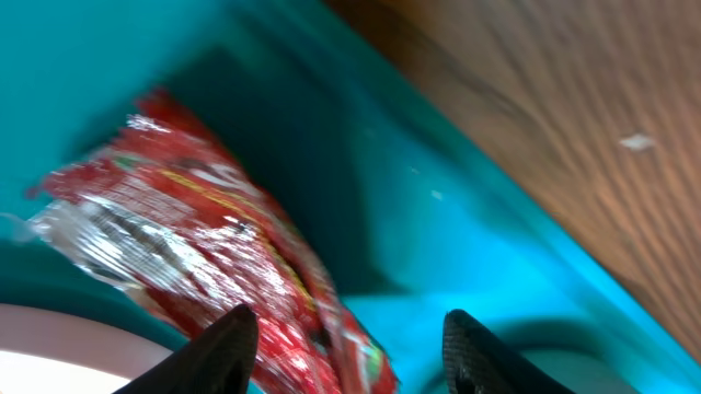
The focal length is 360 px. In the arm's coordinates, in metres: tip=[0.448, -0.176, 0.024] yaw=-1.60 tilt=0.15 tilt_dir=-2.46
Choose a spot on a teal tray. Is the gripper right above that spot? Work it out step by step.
Teal tray: pixel (434, 240)
Going straight down, the gripper lands at: (340, 255)
Offset right in the picture: about 0.031 m
Offset up in the picture: about 0.006 m
Picture right, in the arm's axes = (cos(yaw), sin(yaw)) = (cos(-1.60), sin(-1.60)) = (-0.029, -1.000)
Picture up, in the arm's axes = (-sin(yaw), cos(yaw)) = (1.000, -0.029)
Move = offset right * picture right + offset up * picture up = 0.031 * (-0.029, -1.000) + 0.006 * (1.000, -0.029) = (0.005, -0.031) m
Target = tip + move = (0.448, -0.176) + (0.005, -0.031) = (0.453, -0.207) m
Length of the move = sqrt(0.005^2 + (-0.031)^2) = 0.031 m
Lined up (within 0.02 m)? 0.031 >= 0.02, so no
